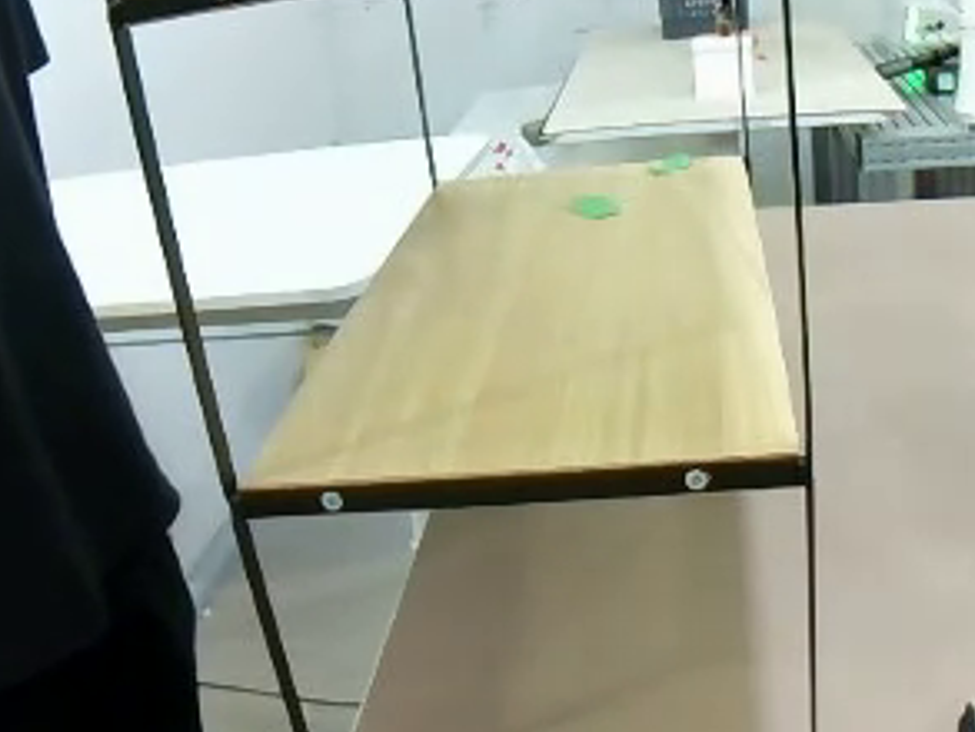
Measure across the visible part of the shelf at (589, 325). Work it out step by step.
Real size: about 19.8 cm
Edge pixels: (319, 350), (773, 309)
Apparent size = sqrt((773 - 319)^2 + (350 - 309)^2) = 456 px
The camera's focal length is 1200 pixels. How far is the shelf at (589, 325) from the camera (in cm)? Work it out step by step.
Depth = focal length * real size / apparent size = 1200 * 19.8 / 456 = 52.1 cm
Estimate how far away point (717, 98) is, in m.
1.978
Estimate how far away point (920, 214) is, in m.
1.103
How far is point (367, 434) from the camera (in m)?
0.442
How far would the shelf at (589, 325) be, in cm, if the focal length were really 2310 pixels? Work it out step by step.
Depth = focal length * real size / apparent size = 2310 * 19.8 / 456 = 100.3 cm
